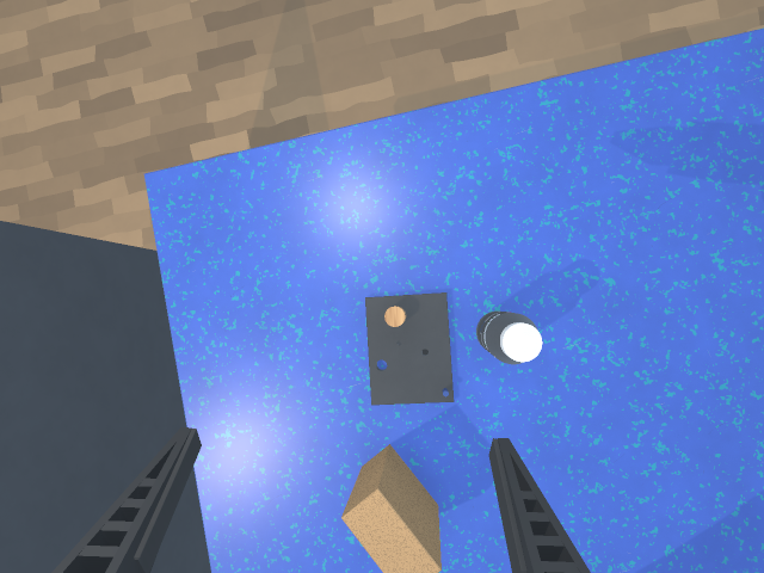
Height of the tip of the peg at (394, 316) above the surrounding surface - 0.024 meters
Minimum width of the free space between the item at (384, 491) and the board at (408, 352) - 0.043 meters
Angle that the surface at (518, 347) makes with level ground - 0 degrees
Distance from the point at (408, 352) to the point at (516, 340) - 0.146 meters
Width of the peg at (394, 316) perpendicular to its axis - 0.020 meters
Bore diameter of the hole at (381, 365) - 0.012 meters
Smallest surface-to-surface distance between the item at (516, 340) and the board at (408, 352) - 0.028 meters
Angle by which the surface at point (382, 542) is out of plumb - 90 degrees
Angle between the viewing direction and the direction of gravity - 6 degrees
